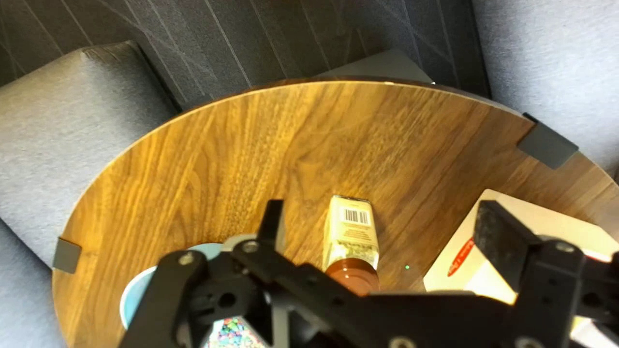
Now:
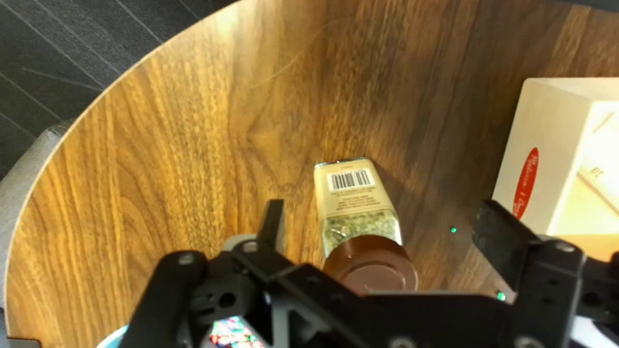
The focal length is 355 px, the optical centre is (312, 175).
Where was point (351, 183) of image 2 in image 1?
[355, 219]
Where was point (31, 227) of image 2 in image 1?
[119, 168]
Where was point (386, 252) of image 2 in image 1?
[366, 272]
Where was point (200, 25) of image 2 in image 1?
[296, 87]
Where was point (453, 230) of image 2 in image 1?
[407, 267]
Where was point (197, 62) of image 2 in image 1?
[284, 107]
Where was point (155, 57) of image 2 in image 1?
[258, 94]
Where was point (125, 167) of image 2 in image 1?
[205, 153]
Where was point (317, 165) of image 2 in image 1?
[334, 196]
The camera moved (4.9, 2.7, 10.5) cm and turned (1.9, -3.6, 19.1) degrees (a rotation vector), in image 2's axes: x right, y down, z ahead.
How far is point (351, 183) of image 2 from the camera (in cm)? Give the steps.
Match in image 1: (355, 219)
Lens distortion: small
Corrected for the turn = (355, 219) rotated by (-1.9, 3.6, -19.1) degrees = (392, 211)
Parallax in x = 392 − 351 = 41 px
Pixels from centre = 392 − 312 = 80 px
Depth = (focal length × move right − pixels from centre × move ahead) / parallax = (355 × 4.9 − 80 × 10.5) / 41 = (1739.5 − 840) / 41 = 899.5 / 41 = 21.9 cm
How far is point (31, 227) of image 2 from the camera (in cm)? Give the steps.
Match in image 1: (119, 168)
Lens distortion: small
Corrected for the turn = (119, 168) rotated by (-1.9, 3.6, -19.1) degrees = (156, 238)
Parallax in x = 156 − 31 = 125 px
Pixels from centre = 156 − 312 = -156 px
Depth = (focal length × move right − pixels from centre × move ahead) / parallax = (355 × 4.9 − (-156) × 10.5) / 125 = (1739.5 − (-1638)) / 125 = 3377.5 / 125 = 27.0 cm
